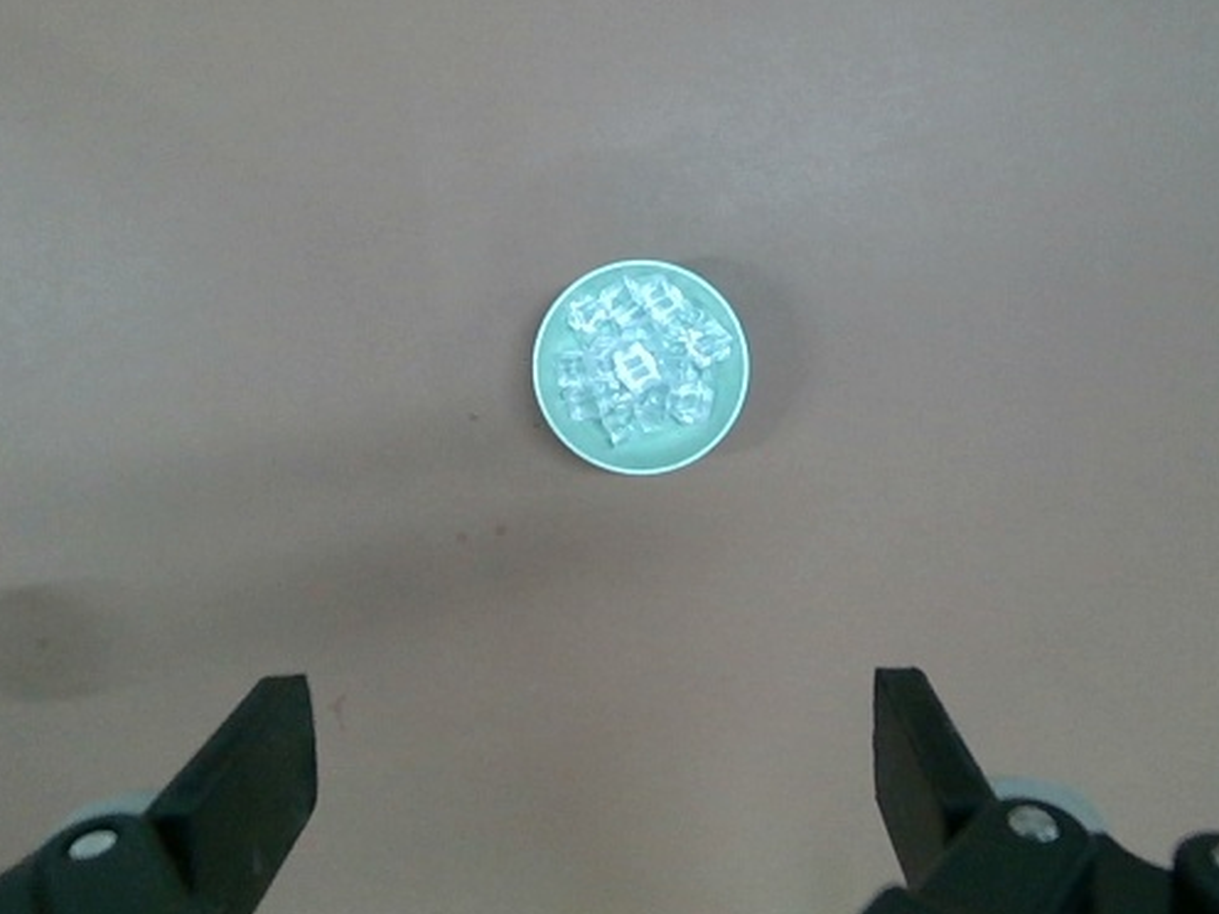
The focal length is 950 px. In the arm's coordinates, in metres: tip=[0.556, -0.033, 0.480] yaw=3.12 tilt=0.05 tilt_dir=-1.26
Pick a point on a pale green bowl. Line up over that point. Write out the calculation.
Pale green bowl: at (664, 450)
Spot straight below the gripper: (644, 385)
Offset right in the picture ≈ 0.013 m
Offset up in the picture ≈ -0.042 m
Picture right, in the arm's axes = (cos(yaw), sin(yaw)) = (cos(3.12), sin(3.12)) = (-1.000, 0.022)
Picture up, in the arm's axes = (-sin(yaw), cos(yaw)) = (-0.022, -1.000)
Move = offset right * picture right + offset up * picture up = 0.013 * (-1.000, 0.022) + (-0.042) * (-0.022, -1.000) = (-0.012, 0.042) m
New position = tip + move = (0.556, -0.033) + (-0.012, 0.042) = (0.544, 0.009) m
Length of the move = sqrt((-0.012)^2 + 0.042^2) = 0.044 m
Already lined up (within 0.02 m)? 0.044 >= 0.02, so no
